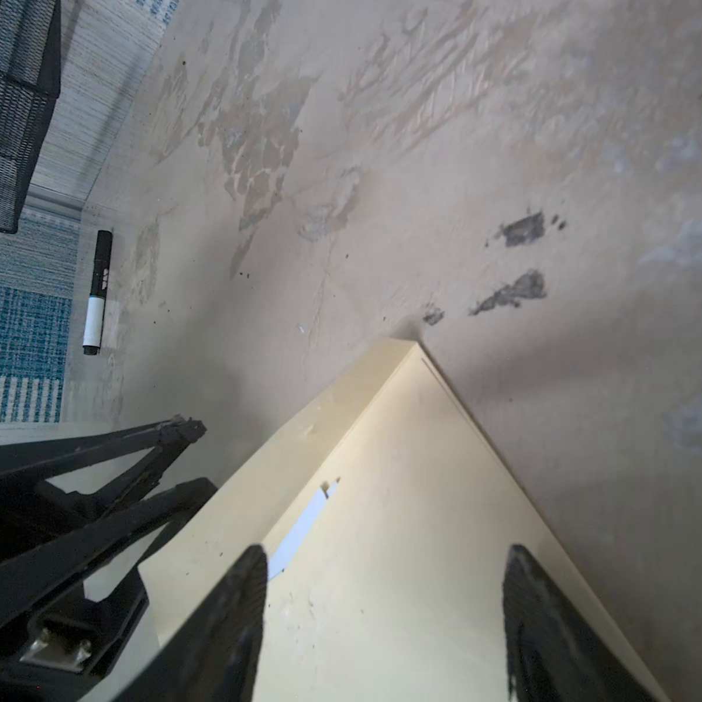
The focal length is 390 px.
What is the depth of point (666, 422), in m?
0.09
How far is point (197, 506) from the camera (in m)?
0.19
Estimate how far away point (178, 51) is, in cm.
39.4
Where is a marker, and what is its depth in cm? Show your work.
Location: (93, 325)
Endpoints: (90, 354), (104, 230)
Size in pixels = √((104 - 90)² + (354 - 230)²) = 125 px
Real size ≈ 14.7 cm
Depth = focal length · real size / size in pixels = 390 · 14.7 / 125 = 45.9 cm
